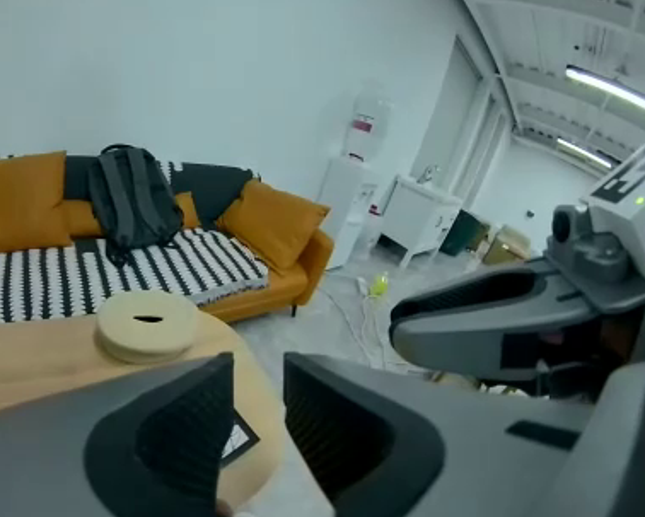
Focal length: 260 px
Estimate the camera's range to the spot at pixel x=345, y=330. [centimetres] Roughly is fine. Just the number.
157
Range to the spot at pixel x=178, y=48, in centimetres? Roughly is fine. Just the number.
77
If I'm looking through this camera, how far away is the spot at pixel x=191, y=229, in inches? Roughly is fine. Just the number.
43
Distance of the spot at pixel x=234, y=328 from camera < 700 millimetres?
No.
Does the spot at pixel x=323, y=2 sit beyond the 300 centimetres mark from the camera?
No.
